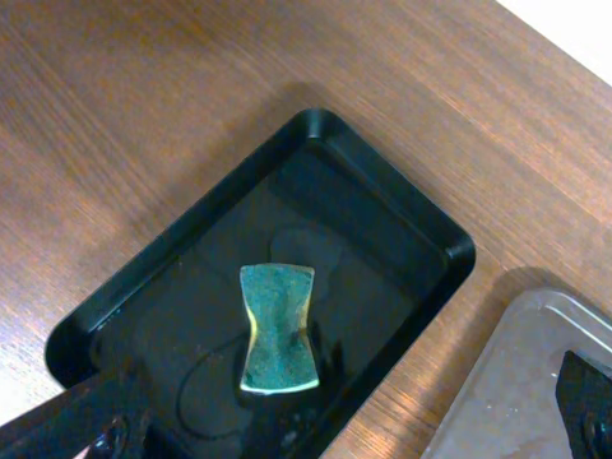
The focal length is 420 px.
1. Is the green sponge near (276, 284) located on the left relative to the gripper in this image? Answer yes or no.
Yes.
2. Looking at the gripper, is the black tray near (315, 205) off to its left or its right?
Left.
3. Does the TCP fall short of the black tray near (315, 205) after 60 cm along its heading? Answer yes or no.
No.
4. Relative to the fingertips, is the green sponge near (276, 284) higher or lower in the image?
Higher.
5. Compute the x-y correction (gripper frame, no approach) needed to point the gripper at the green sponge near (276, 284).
6.0 cm to the left, then 9.8 cm down.
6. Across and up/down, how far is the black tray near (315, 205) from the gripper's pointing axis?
3.7 cm to the left, then 6.7 cm down.
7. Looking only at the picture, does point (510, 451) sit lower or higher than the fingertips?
Lower.
